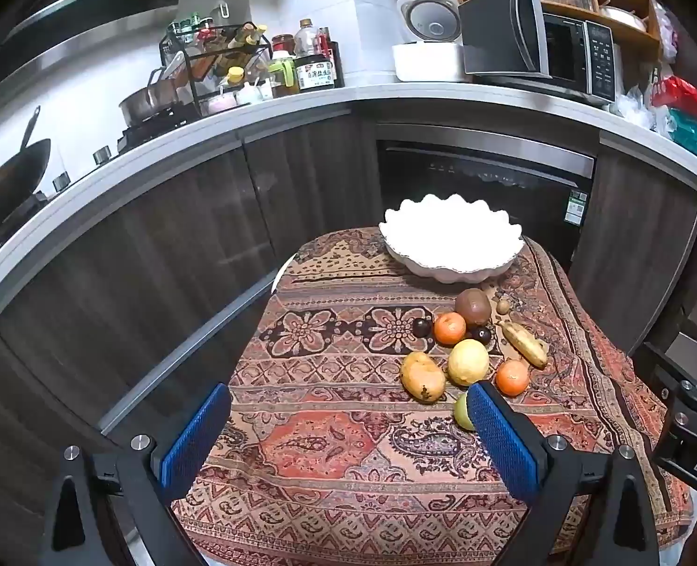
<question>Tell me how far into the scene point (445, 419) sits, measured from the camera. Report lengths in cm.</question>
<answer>~30.3 centimeters</answer>
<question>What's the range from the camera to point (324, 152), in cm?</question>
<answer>~69.1 centimeters</answer>
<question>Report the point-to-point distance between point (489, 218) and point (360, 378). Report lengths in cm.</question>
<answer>~44.8 centimeters</answer>
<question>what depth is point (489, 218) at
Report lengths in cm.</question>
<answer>~57.1 centimeters</answer>
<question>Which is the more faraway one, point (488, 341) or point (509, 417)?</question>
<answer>point (488, 341)</answer>
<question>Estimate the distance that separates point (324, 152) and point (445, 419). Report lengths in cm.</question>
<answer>~65.9 centimeters</answer>
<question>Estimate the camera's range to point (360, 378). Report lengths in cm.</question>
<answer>~37.1 centimeters</answer>
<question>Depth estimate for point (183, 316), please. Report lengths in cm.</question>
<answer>~52.1 centimeters</answer>
